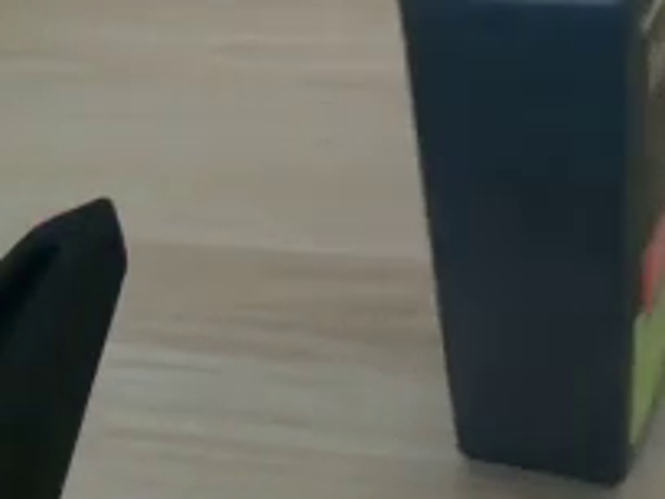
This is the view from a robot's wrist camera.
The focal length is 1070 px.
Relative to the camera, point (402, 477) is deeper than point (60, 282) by 107mm.
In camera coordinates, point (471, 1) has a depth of 147mm.
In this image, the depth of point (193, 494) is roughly 221mm.
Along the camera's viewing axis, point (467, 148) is 162mm out.
